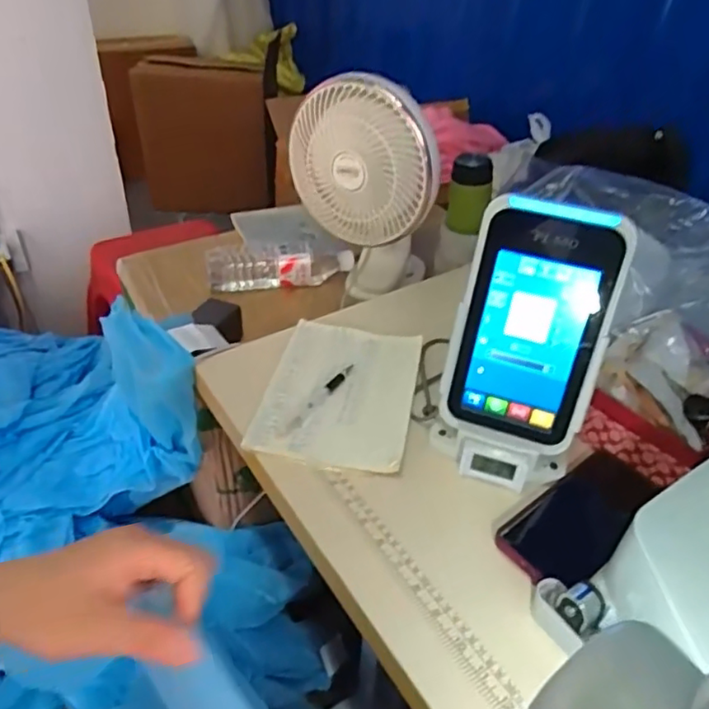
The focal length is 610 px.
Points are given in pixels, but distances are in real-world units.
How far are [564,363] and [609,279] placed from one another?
8.3 cm

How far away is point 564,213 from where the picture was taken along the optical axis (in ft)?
1.658

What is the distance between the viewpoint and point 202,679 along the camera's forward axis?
1.024 feet

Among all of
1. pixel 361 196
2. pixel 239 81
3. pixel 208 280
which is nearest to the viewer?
pixel 361 196

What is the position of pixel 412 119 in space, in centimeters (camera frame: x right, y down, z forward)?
(7.1, -28.9, 74.9)

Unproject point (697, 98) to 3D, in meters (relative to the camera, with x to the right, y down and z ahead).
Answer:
(0.799, -0.597, 1.424)

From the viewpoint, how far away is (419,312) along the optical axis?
87.2 cm

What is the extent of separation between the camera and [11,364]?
106.0cm

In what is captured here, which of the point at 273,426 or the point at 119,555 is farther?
the point at 273,426

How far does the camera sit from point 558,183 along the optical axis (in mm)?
729

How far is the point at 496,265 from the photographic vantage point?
0.537 metres

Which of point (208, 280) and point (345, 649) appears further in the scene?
point (345, 649)

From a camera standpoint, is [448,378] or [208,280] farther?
[208,280]

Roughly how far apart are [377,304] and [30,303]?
3.661 ft

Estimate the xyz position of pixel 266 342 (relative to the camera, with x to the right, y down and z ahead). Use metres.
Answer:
(-0.109, -0.015, 0.754)

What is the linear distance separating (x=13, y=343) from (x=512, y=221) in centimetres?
96.9

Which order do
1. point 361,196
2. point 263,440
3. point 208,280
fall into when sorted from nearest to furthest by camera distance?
point 263,440, point 361,196, point 208,280

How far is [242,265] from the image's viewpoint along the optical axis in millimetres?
934

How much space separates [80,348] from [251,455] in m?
0.725

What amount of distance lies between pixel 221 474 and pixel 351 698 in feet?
1.544

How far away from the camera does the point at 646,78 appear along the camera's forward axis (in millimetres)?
1476

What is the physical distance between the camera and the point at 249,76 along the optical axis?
248.2cm

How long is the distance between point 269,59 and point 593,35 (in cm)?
147.7
